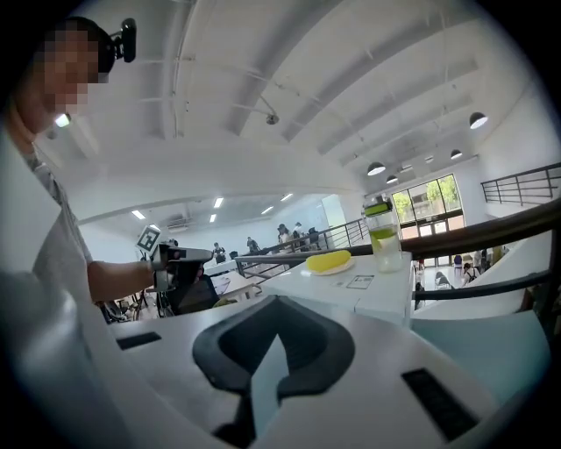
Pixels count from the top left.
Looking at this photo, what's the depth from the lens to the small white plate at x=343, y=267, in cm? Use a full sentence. From the lens, the small white plate at x=343, y=267 is about 37 cm away.
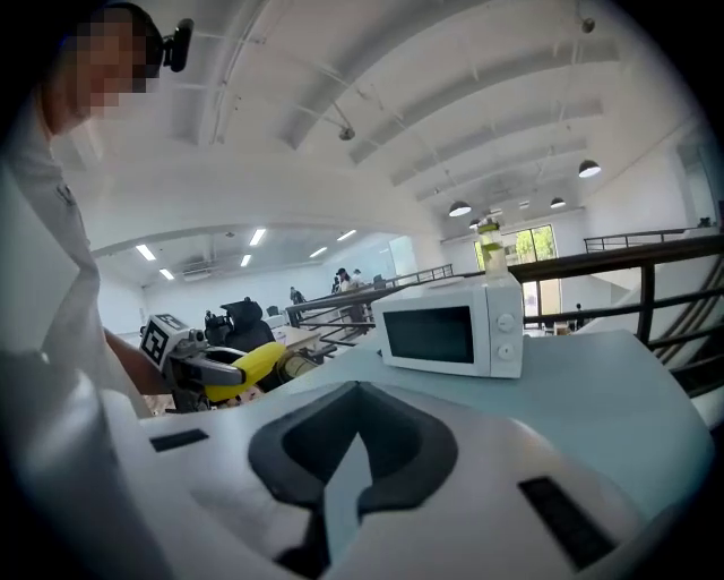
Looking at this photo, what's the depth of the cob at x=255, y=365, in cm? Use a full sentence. From the lens, the cob at x=255, y=365 is about 22 cm away.
